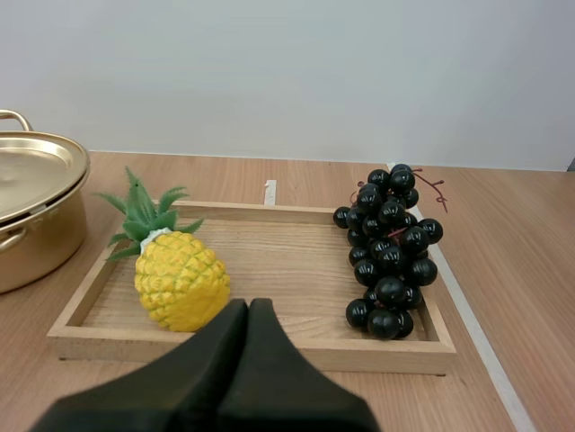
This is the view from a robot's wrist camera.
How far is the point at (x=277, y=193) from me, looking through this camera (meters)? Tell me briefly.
Measured from the camera, the point at (x=277, y=193) is 0.411m away.

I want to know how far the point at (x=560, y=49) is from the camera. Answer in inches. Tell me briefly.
The distance from the camera to the point at (x=560, y=49) is 15.7in.

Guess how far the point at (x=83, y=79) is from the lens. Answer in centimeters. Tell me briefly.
The point at (x=83, y=79) appears at a camera distance of 41.9cm.

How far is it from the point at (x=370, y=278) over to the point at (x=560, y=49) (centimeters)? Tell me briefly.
Going straight from the point at (x=370, y=278) to the point at (x=560, y=49) covers 37.6cm.

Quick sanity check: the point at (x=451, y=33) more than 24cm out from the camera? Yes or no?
Yes

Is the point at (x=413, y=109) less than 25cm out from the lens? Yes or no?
No

